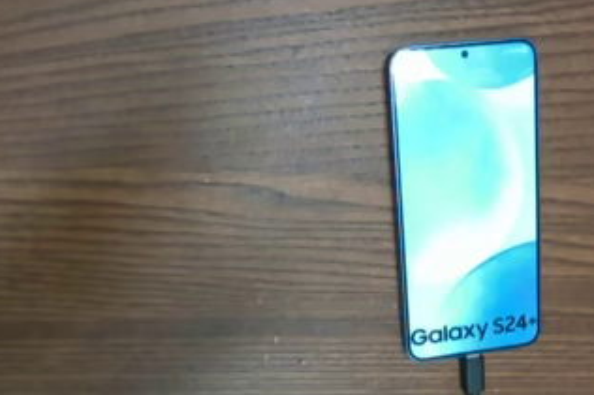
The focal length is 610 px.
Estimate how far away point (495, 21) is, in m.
0.301
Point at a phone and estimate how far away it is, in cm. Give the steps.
Location: (463, 85)
Edges: (461, 44), (478, 352)
Apparent span = √((478 − 461)² + (352 − 44)²) = 308 px
Physical span ≈ 15.6 cm
Distance = focal length × physical span / apparent span = 610 × 15.6 / 308 = 30.9 cm
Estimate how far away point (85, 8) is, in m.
0.273
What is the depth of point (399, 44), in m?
0.296
